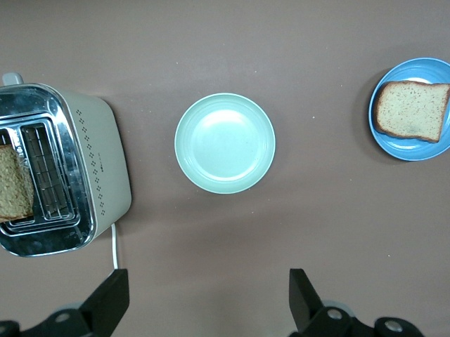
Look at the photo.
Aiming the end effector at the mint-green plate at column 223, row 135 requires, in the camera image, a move up.
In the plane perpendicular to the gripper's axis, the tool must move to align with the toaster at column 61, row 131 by 8.7 inches to the left and 3.9 inches up.
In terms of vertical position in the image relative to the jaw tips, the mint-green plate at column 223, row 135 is further up.
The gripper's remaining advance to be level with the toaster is 8.8 inches.
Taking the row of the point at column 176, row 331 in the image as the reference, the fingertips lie above it.
